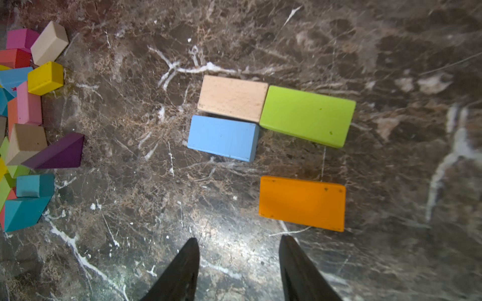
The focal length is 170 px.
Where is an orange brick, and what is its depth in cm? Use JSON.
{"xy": [303, 203], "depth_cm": 12.0}
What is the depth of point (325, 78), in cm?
13.1
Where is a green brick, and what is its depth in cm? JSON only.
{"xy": [308, 116], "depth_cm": 12.0}
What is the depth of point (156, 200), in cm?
18.1
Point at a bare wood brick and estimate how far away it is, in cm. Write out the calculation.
Location: (232, 98)
Edge pixels: (228, 116), (236, 79)
Apparent size = sqrt((236 - 228)^2 + (116 - 79)^2) = 38 px
Real size ≈ 3.0 cm
Depth = focal length * real size / apparent size = 170 * 3.0 / 38 = 13.4 cm
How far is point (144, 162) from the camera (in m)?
0.189
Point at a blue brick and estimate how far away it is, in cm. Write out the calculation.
Location: (222, 138)
Edge pixels: (220, 155), (226, 119)
Apparent size = sqrt((226 - 220)^2 + (155 - 119)^2) = 36 px
Real size ≈ 2.9 cm
Depth = focal length * real size / apparent size = 170 * 2.9 / 36 = 13.7 cm
